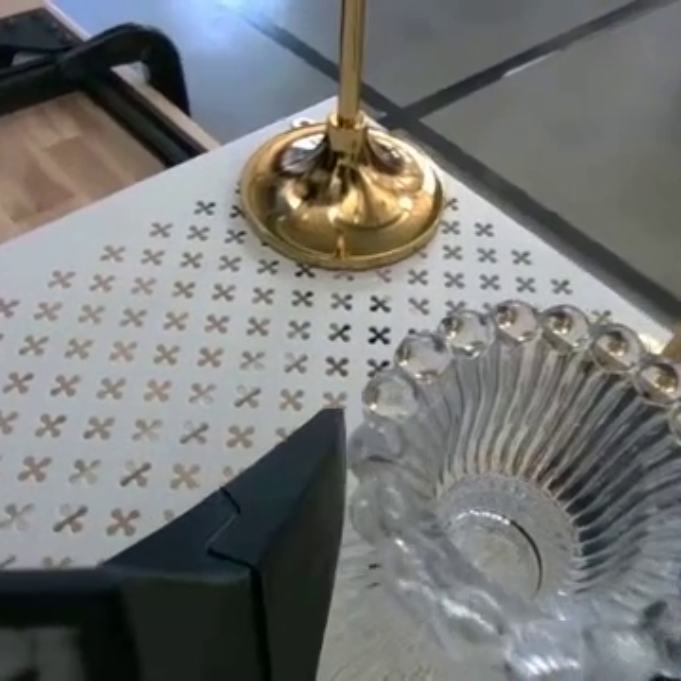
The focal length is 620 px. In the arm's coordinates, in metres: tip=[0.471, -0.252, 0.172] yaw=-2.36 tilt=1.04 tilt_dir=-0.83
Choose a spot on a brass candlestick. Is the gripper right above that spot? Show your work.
Brass candlestick: pixel (341, 192)
Spot straight below the gripper: (435, 530)
Gap right in the image ≈ -0.028 m
Gap up in the image ≈ 0.097 m
Image right, in the arm's axes = (cos(yaw), sin(yaw)) = (cos(-2.36), sin(-2.36)) = (-0.710, -0.704)
Image up, in the arm's axes = (-sin(yaw), cos(yaw)) = (0.704, -0.710)
Move = gap right × image right + gap up × image up = -0.028 × (-0.710, -0.704) + 0.097 × (0.704, -0.710) = (0.088, -0.049) m
Target = tip + move = (0.471, -0.252) + (0.088, -0.049) = (0.559, -0.301) m
Length of the move = √(0.088² + (-0.049)²) = 0.101 m
Lined up (within 0.02 m)? 0.101 ≥ 0.02, so no
